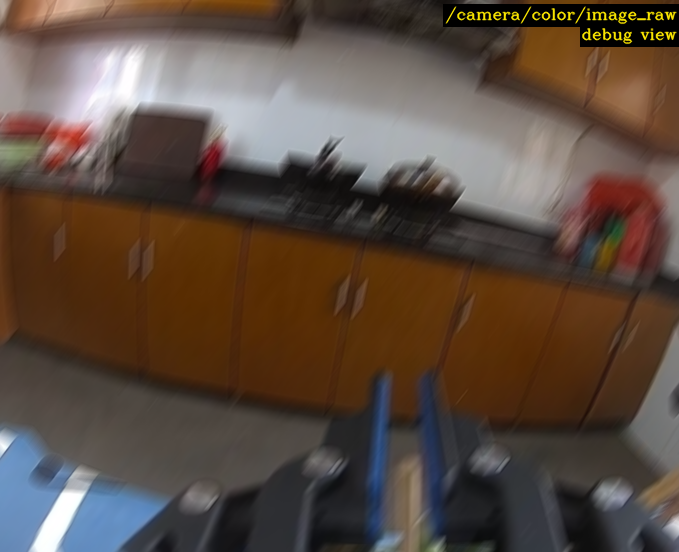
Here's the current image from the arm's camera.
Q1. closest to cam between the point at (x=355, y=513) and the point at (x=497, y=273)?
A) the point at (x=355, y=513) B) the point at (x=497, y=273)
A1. A) the point at (x=355, y=513)

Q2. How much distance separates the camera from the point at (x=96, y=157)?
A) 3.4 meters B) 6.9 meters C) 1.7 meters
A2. C) 1.7 meters

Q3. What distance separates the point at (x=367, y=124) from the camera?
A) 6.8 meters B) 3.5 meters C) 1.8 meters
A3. C) 1.8 meters

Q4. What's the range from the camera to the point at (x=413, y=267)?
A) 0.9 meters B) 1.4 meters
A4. B) 1.4 meters

